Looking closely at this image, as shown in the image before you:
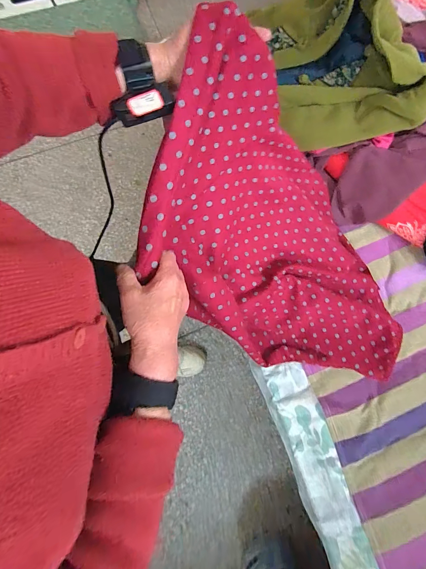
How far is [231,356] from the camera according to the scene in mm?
1223

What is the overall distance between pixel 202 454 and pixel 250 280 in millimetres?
882

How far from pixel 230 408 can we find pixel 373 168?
0.96 metres

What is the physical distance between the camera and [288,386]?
719 mm

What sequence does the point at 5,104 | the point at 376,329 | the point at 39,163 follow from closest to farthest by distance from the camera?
1. the point at 5,104
2. the point at 376,329
3. the point at 39,163

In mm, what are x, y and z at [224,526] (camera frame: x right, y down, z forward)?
(55, 739, 1162)

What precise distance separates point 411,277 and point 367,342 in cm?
22.7

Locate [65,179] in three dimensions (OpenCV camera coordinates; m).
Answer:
(-0.692, -0.516, 1.447)

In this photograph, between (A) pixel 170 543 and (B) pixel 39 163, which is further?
(B) pixel 39 163

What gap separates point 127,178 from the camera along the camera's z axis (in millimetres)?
1397

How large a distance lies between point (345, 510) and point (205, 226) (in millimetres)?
621

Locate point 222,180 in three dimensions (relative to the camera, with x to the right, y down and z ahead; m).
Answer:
(0.016, -0.164, 0.441)

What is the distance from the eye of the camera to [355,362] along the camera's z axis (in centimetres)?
63.2

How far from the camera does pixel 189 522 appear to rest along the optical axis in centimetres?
120.1

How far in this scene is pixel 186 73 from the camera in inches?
11.94

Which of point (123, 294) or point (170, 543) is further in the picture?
point (170, 543)

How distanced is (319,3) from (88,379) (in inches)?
36.82

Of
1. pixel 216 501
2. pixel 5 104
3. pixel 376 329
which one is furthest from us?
pixel 216 501

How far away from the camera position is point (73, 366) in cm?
25.8

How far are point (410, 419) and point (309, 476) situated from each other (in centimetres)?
24.0

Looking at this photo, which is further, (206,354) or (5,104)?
(206,354)

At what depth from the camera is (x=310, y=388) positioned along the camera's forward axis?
2.273 ft

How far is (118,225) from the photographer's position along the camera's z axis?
1.39 m
